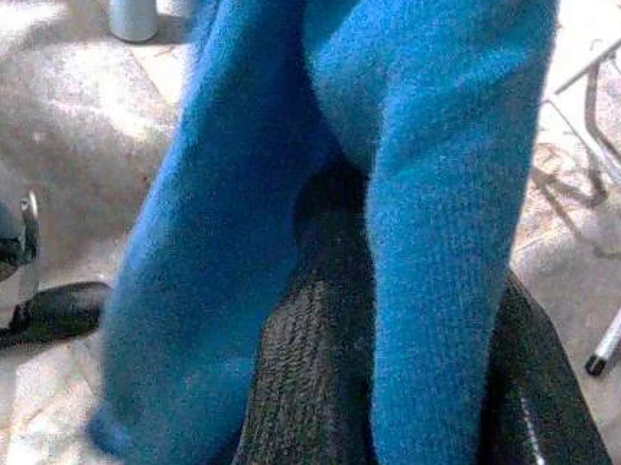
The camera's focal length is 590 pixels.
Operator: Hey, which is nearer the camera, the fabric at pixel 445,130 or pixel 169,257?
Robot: The fabric at pixel 445,130, I think.
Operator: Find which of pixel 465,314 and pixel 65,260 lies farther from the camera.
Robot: I think pixel 65,260.
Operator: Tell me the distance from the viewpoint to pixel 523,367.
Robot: Roughly 6.1cm from the viewpoint.
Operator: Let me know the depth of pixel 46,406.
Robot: It's 74.6cm away.
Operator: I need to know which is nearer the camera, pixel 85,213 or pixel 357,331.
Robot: Pixel 357,331.
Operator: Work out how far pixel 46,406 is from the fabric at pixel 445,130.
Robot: The distance is about 79.7cm.
